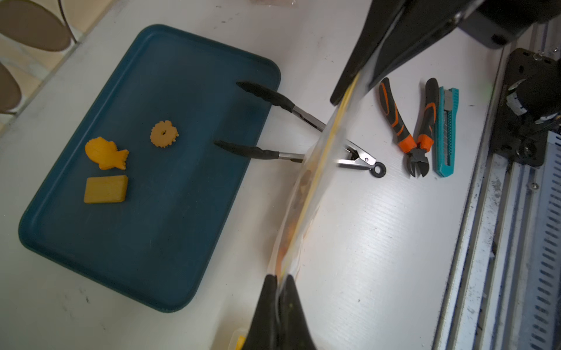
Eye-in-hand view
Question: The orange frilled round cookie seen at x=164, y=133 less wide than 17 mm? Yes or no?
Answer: no

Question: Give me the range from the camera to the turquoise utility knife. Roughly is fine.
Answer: 308 mm

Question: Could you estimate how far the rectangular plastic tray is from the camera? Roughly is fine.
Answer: 281 mm

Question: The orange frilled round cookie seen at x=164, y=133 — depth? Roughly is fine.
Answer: 309 mm

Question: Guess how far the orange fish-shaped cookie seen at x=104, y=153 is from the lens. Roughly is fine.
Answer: 287 mm

